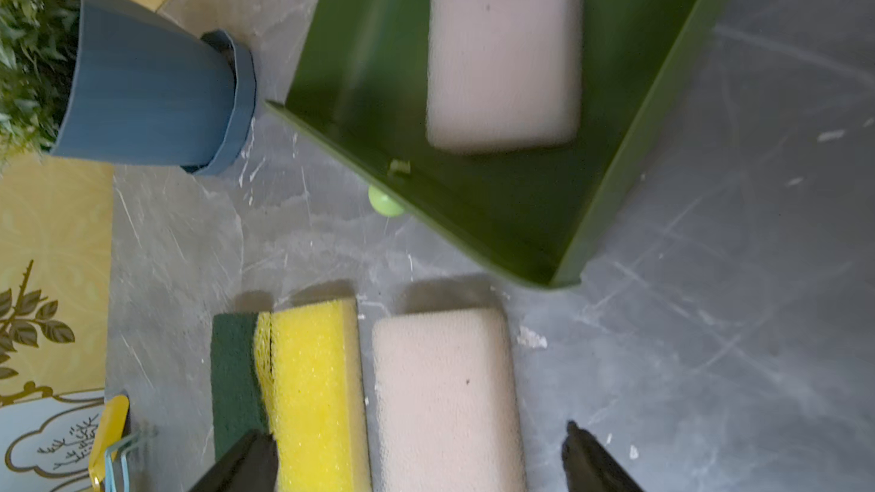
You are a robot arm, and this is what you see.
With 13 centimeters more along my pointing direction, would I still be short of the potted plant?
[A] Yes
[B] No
[A] Yes

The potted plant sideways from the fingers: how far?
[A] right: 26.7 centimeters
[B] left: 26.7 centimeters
[B] left: 26.7 centimeters

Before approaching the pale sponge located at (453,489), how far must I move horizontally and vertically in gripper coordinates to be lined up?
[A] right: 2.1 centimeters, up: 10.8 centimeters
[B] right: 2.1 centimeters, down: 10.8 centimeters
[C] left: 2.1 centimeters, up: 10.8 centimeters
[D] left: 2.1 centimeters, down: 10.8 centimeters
[B] right: 2.1 centimeters, down: 10.8 centimeters

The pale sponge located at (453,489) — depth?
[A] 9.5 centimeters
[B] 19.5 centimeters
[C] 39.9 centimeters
[B] 19.5 centimeters

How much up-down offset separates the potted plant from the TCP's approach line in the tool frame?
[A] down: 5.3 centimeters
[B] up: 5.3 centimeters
[B] up: 5.3 centimeters

